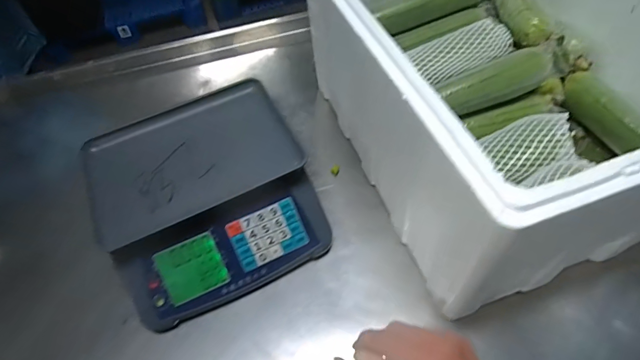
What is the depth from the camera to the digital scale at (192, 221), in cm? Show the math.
Opposite edges: (97, 243), (303, 151)
Physical span across the view ≈ 38.0 cm
Apparent span = √((303 - 97)² + (243 - 151)²) = 226 px
Focal length ≈ 380 px
Depth = focal length · physical span / apparent span = 380 · 38.0 / 226 = 63.9 cm
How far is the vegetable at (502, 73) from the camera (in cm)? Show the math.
Opposite edges: (446, 103), (554, 57)
Physical span across the view ≈ 18.6 cm
Apparent span = √((554 - 446)² + (103 - 57)²) = 117 px
Depth = focal length · physical span / apparent span = 380 · 18.6 / 117 = 60.4 cm
